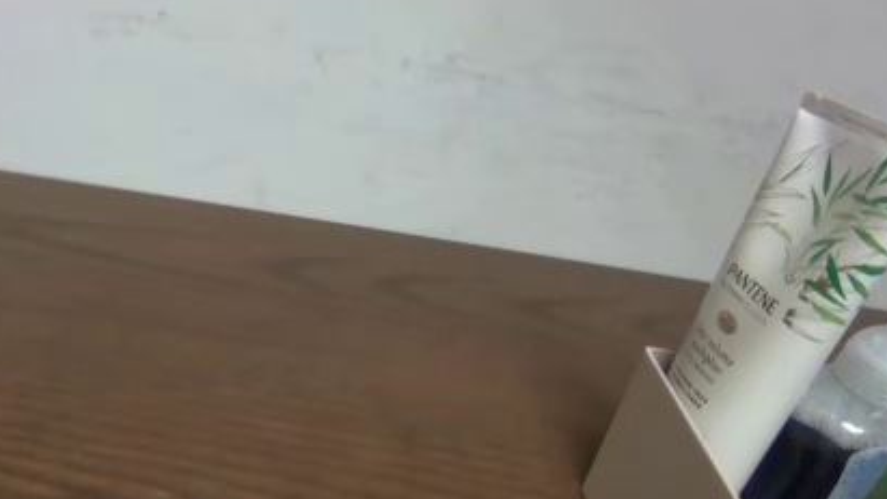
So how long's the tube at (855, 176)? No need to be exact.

roughly 5 inches

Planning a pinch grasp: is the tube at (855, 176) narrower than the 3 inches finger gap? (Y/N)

Y

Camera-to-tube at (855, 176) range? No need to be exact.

roughly 9 inches

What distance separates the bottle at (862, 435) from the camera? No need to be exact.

roughly 11 inches

